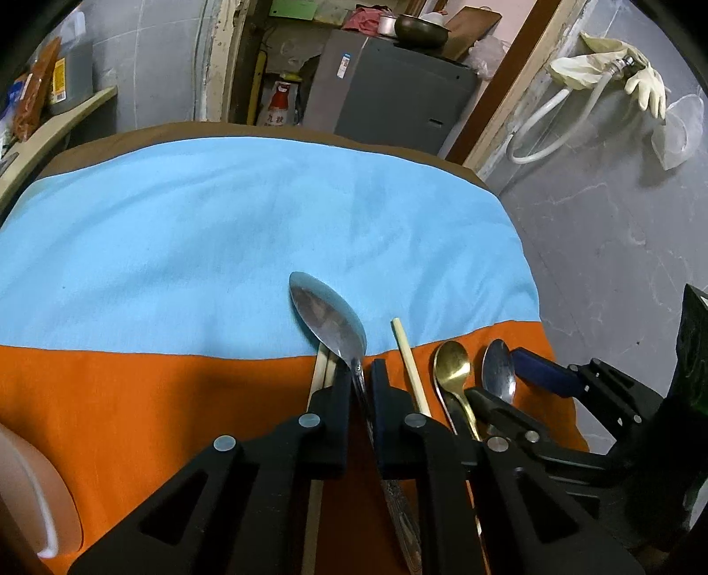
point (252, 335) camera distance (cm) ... 11
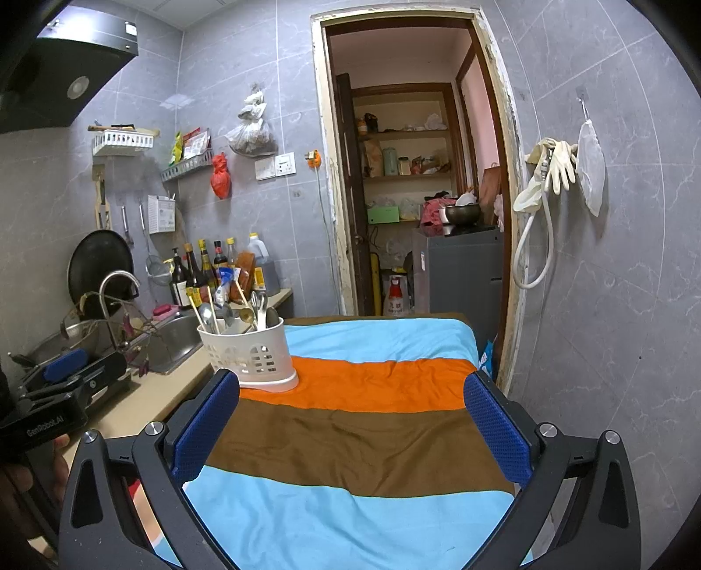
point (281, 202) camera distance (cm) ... 100
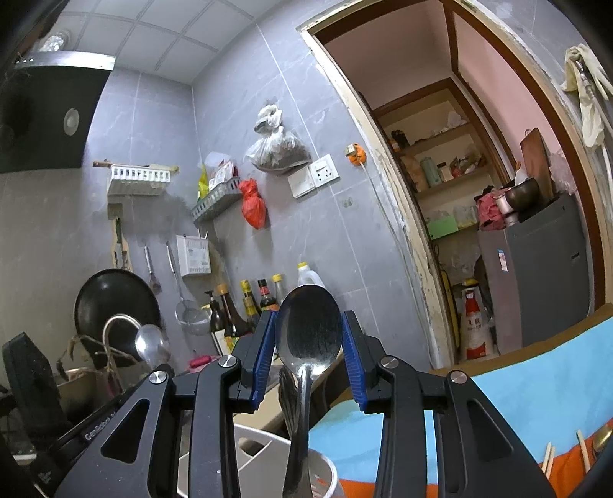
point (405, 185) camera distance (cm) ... 63
